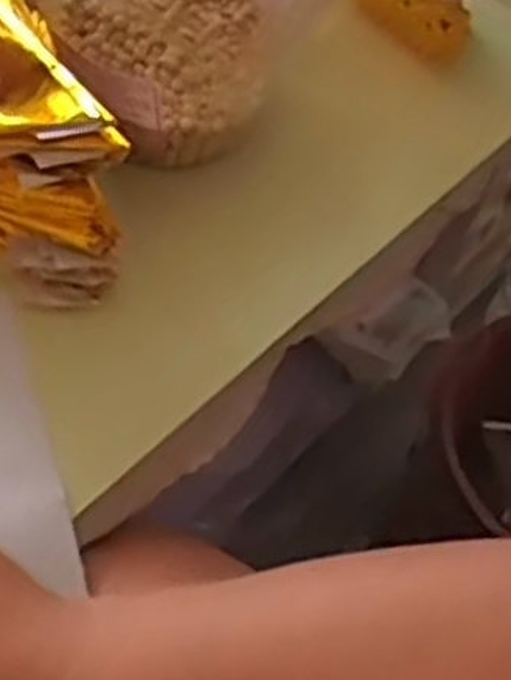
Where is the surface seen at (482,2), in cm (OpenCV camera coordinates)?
(14.0, -21.0, 67.4)

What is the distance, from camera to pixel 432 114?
2.061ft

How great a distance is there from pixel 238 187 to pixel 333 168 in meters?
0.06

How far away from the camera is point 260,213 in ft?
1.90

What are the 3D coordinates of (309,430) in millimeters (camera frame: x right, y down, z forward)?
(43, 73, 917)

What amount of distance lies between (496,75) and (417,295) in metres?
0.30

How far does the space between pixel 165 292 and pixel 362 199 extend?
0.13 meters

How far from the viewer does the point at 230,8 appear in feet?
1.93

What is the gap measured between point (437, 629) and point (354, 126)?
0.31 meters

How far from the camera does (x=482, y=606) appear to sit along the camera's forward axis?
0.38 meters

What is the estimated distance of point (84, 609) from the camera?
0.41 m

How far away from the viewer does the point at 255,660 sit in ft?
1.28

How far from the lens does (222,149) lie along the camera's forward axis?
1.892 feet

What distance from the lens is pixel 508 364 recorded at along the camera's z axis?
89.2cm

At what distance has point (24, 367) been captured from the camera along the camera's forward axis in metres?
0.52

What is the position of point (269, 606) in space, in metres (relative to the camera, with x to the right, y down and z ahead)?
(0.004, 0.094, 0.401)
